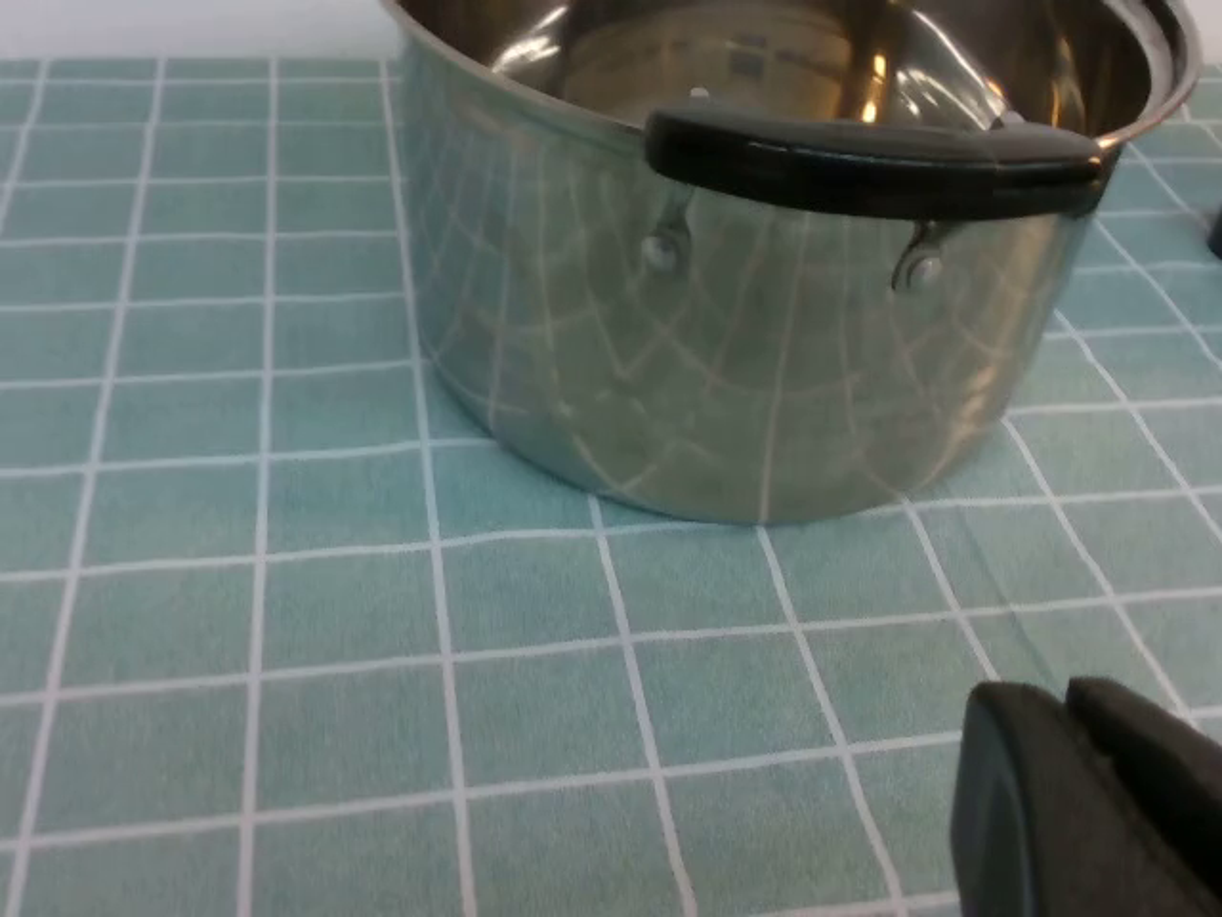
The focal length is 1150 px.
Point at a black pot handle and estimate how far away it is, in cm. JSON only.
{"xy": [829, 167], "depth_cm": 16.0}
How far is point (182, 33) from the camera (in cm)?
42.4
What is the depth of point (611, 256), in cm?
22.1
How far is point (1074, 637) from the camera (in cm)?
25.6
